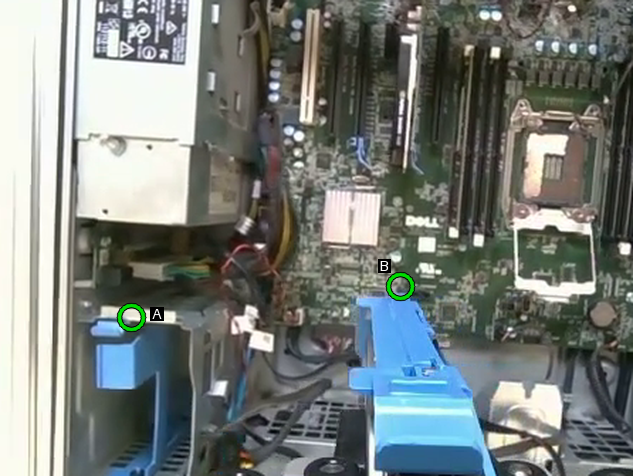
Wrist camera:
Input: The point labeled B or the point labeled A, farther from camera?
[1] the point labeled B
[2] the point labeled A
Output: 1
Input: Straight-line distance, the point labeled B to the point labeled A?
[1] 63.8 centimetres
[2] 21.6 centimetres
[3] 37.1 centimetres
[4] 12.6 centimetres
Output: 2
